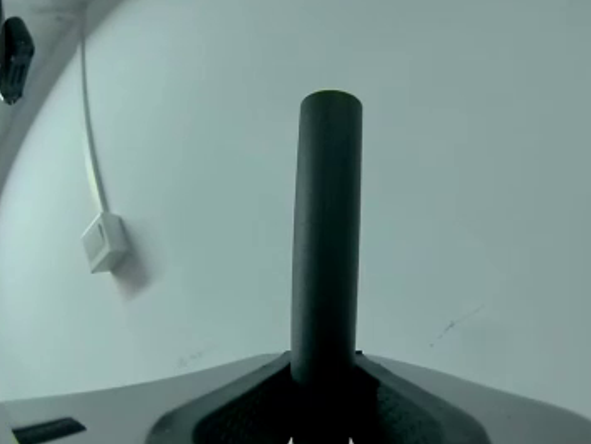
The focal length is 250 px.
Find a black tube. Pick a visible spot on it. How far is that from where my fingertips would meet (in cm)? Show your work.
Where the fingertips would meet: at (310, 343), depth ≈ 10.7 cm
Black tube: at (331, 117), depth ≈ 8.1 cm
Ahead = object depth − fingertip depth = 8.1 − 10.7 = -2.6 cm
Right of the fingertips ≈ 0.9 cm
Down from the fingertips ≈ -8.9 cm
Distance = √(ahead² + right² + down²) = √((-2.6)² + 0.9² + (-8.9)²) = 9.3 cm
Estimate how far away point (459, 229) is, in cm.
28.8
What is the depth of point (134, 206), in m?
0.404
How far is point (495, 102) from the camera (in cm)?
28.8
